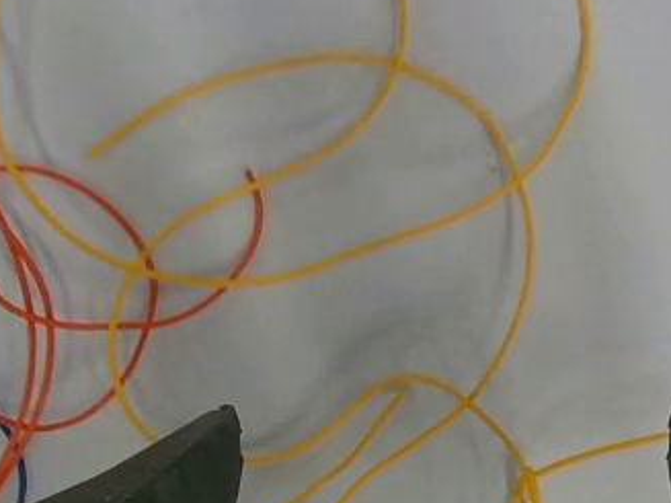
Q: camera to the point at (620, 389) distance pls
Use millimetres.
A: roughly 210 millimetres
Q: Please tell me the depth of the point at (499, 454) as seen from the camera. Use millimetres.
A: roughly 214 millimetres
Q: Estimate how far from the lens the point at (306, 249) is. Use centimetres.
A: roughly 22.2 centimetres
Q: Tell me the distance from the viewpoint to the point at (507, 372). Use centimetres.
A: roughly 21.4 centimetres
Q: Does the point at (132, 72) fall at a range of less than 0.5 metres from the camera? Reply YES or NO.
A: YES
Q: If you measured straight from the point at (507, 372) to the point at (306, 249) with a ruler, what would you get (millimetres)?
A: roughly 64 millimetres
